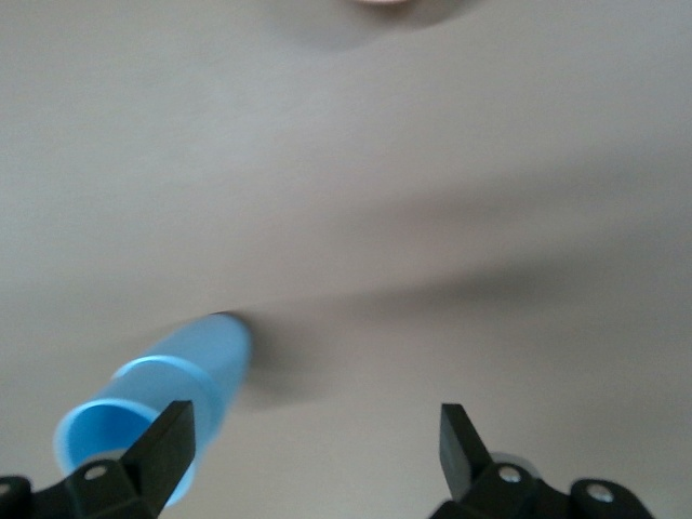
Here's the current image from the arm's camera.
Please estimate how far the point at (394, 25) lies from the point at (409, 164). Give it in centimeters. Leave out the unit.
10

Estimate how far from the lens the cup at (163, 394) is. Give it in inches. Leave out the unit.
10

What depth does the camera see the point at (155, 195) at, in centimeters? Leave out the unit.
35

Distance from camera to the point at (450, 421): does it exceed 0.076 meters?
Yep

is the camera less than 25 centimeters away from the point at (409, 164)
Nope

